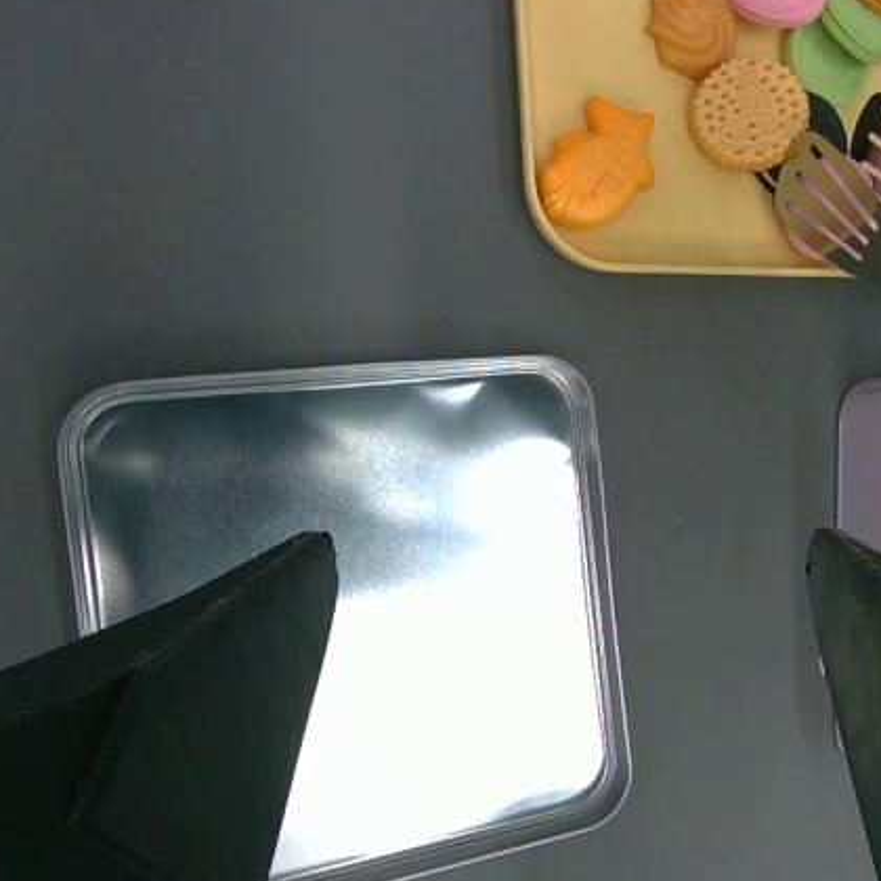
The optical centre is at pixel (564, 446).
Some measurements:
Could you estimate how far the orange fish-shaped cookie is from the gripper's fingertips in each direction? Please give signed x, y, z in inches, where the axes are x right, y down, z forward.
(0.5, -5.0, 6.5)
